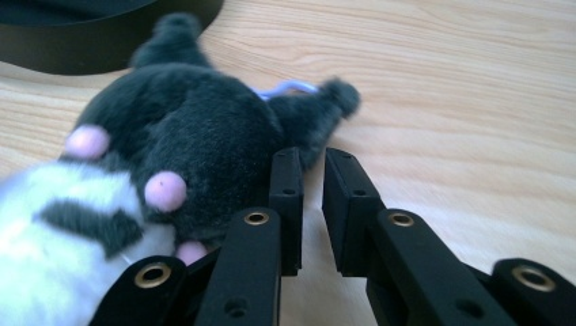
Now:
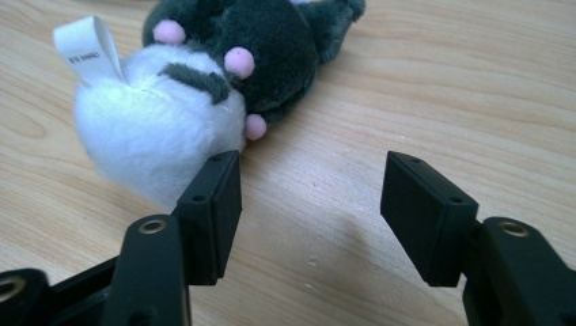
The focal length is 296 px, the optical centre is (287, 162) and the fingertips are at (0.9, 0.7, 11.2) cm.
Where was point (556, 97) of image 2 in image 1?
[545, 159]
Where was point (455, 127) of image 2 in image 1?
[431, 207]
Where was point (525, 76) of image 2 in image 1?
[507, 137]
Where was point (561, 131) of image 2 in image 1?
[559, 203]
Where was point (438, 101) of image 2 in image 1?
[409, 175]
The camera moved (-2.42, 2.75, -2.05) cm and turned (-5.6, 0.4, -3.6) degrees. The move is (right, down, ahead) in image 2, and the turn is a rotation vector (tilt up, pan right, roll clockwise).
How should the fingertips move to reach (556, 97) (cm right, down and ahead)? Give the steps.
In image 1: (545, 159)
Lens distortion: small
With the camera's turn undone = (545, 159) rotated by (5.6, -0.4, 3.6) degrees = (543, 146)
Parallax in y = 146 - 97 = 49 px
Pixels from centre = 146 - 162 = -16 px
Depth = (focal length * move down - pixels from centre * move ahead) / parallax = (296 * 2.75 - (-16) * (-2.05)) / 49 = (814 - 32.8) / 49 = 781.2 / 49 = 15.9 cm
Right of the camera ≈ 14.6 cm
Down from the camera ≈ -3.6 cm
From the fingertips = (right, down, depth) - fingertips = (14.6, -3.6, 15.9) - (0.9, 0.7, 11.2) = (13.7, -4.3, 4.7) cm
If I closed now, would that point be between the fingertips? no
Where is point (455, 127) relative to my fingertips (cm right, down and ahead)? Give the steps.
In image 1: (431, 207)
Lens distortion: small
With the camera's turn undone = (431, 207) rotated by (5.6, -0.4, 3.6) degrees = (425, 186)
Parallax in y = 186 - 127 = 59 px
Pixels from centre = 186 - 162 = 24 px
Depth = (focal length * move down - pixels from centre * move ahead) / parallax = (296 * 2.75 - 24 * (-2.05)) / 59 = (814 - (-49.2)) / 59 = 863.2 / 59 = 14.6 cm
Right of the camera = (x - centre x) * depth / focal length = (455 - 287) * 14.6 / 296 = 8.3 cm
Down from the camera = (y - centre y) * depth / focal length = (127 - 162) * 14.6 / 296 = -1.7 cm
From the fingertips = (right, down, depth) - fingertips = (8.3, -1.7, 14.6) - (0.9, 0.7, 11.2) = (7.4, -2.4, 3.4) cm
If I closed now, would that point be between the fingertips? no
